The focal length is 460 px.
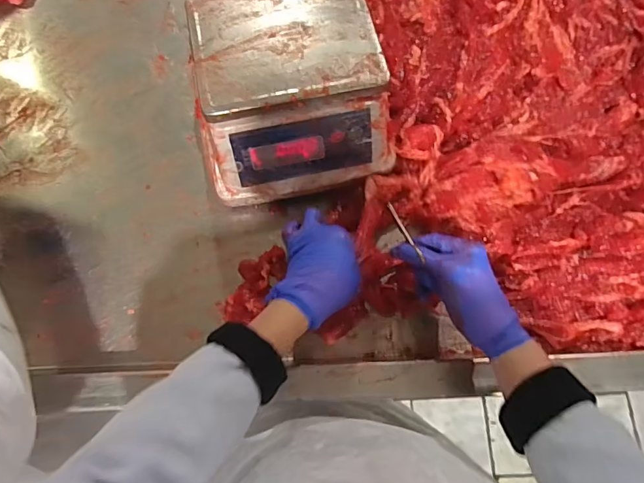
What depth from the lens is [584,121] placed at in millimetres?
561

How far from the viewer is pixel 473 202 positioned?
21.90 inches

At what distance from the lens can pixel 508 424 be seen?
0.440 metres

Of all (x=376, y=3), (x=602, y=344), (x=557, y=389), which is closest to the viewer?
(x=557, y=389)

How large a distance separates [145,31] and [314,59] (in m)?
0.339

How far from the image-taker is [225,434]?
36.6 centimetres

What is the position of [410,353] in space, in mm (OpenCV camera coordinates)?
(103, 129, 562)

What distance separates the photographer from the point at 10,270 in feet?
1.914

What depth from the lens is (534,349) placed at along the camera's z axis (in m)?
0.437

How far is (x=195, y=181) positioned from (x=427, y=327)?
1.149ft

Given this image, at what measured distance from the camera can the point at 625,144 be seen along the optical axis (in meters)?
0.560

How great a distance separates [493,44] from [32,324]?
687 mm

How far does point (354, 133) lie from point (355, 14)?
137 millimetres

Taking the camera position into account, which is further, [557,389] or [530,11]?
[530,11]

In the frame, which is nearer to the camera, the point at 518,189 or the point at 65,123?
the point at 518,189

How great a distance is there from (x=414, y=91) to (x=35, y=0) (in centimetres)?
60.1

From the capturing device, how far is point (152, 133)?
2.038ft

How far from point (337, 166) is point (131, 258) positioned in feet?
0.927

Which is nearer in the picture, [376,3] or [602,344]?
[602,344]

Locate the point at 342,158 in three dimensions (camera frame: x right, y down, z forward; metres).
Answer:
(0.024, -0.102, 0.540)

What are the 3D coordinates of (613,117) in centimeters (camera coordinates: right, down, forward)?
(35.8, -15.5, 56.1)

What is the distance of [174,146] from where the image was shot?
24.23 inches

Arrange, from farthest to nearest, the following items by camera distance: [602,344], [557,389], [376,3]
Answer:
[376,3]
[602,344]
[557,389]
